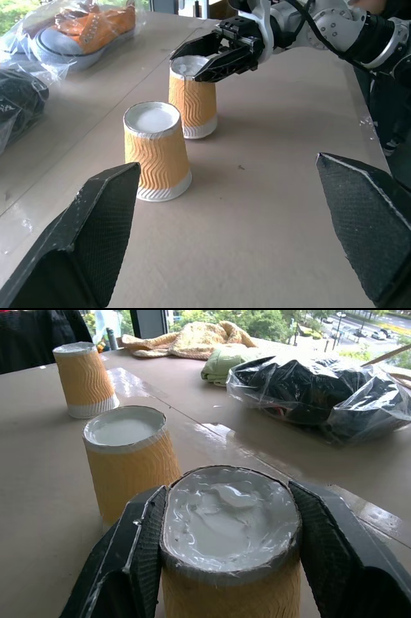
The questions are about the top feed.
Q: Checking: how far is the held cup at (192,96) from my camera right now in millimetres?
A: 295mm.
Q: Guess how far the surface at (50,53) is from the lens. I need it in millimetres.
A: 427mm.
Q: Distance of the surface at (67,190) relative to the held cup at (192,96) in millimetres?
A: 174mm.
